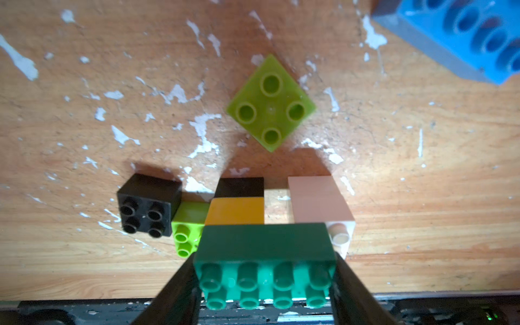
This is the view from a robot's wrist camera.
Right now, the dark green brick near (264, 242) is 1.8 centimeters from the gripper tips.
